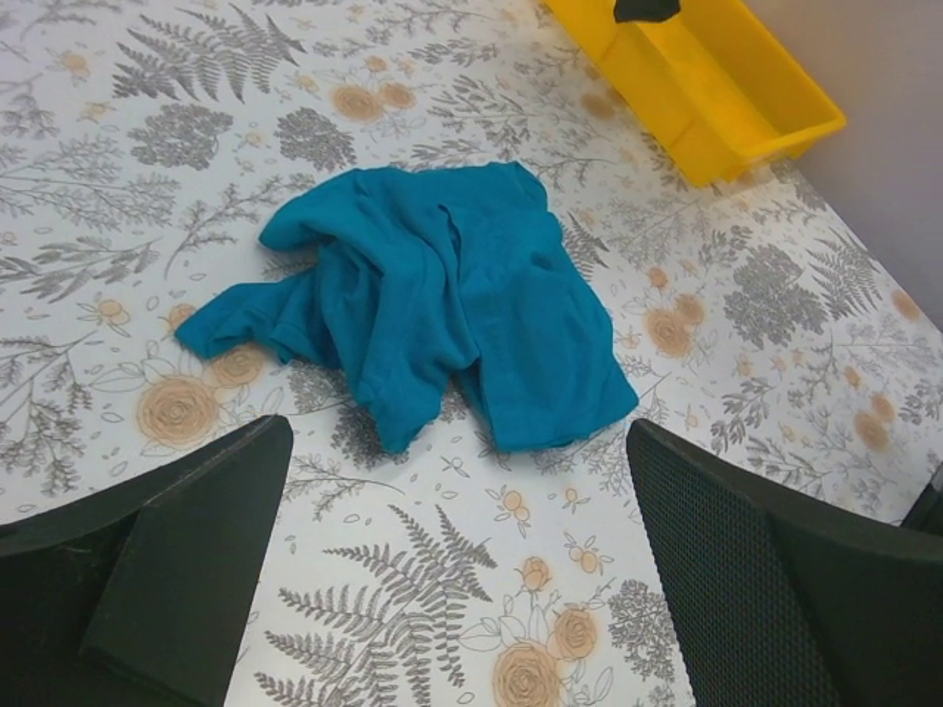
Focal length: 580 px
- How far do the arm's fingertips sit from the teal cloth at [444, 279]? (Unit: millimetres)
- About 193 mm straight-line.
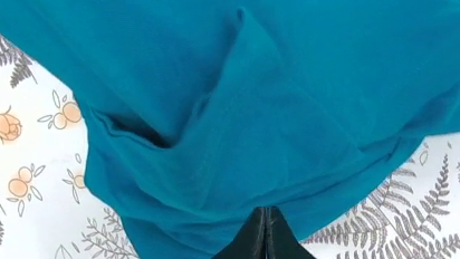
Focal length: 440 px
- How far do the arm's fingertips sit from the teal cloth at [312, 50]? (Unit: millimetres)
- About 78 mm straight-line.
